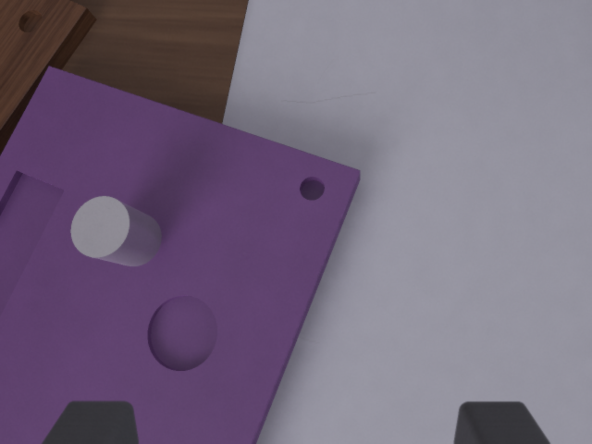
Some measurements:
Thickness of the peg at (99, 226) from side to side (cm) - 3 cm
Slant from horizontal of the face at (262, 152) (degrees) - 0 deg
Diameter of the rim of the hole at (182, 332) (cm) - 4 cm
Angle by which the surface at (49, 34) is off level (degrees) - 0 deg
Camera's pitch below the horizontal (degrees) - 75 deg
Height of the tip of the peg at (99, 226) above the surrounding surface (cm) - 3 cm
